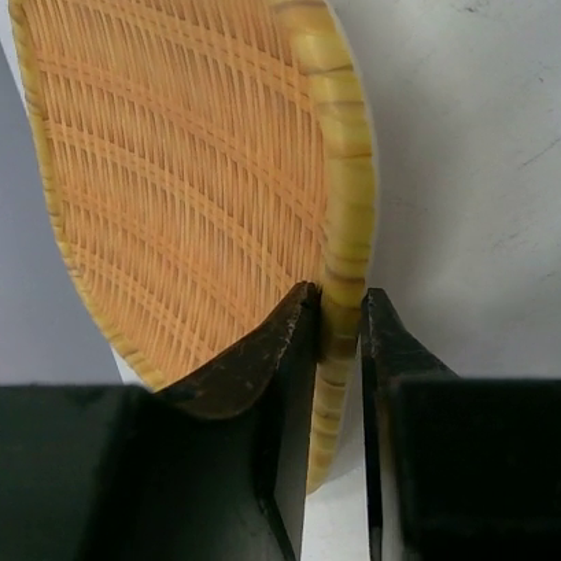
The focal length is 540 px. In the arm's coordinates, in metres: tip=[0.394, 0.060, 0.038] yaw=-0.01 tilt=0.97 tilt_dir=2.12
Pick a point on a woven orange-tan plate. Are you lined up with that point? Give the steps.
Woven orange-tan plate: pixel (199, 120)
Where the gripper would land if it went straight down: (401, 282)
Gap right in the picture ~ -0.067 m
Gap up in the picture ~ 0.052 m
Picture right, in the arm's axes = (cos(yaw), sin(yaw)) = (cos(-0.01), sin(-0.01)) = (1.000, -0.010)
Picture up, in the arm's axes = (-sin(yaw), cos(yaw)) = (0.010, 1.000)
Move = gap right * picture right + gap up * picture up = -0.067 * (1.000, -0.010) + 0.052 * (0.010, 1.000) = (-0.066, 0.053) m
Target = tip + move = (0.394, 0.060) + (-0.066, 0.053) = (0.328, 0.113) m
Distance to move = sqrt((-0.066)**2 + 0.053**2) = 0.085 m
Lined up (within 0.02 m)? 0.085 >= 0.02, so no
